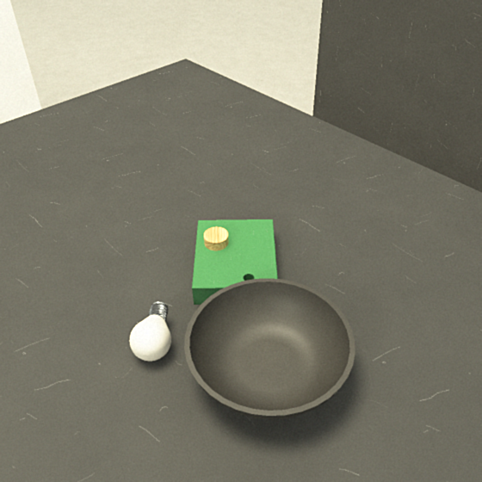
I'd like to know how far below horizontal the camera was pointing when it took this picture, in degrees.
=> 41 deg
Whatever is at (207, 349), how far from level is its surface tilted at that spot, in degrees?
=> 49 deg
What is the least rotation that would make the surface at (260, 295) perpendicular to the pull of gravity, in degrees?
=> 62 deg
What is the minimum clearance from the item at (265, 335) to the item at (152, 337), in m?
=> 0.016 meters
